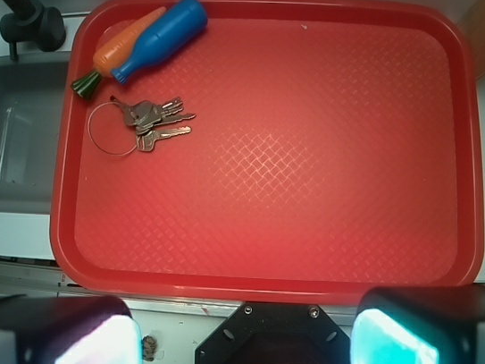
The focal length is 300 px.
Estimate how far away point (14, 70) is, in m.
0.330
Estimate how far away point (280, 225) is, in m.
0.286
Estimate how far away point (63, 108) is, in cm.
29.1
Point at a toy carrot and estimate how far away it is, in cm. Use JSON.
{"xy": [118, 46], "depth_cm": 28.3}
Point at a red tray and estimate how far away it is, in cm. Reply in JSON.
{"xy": [321, 168], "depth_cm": 29.0}
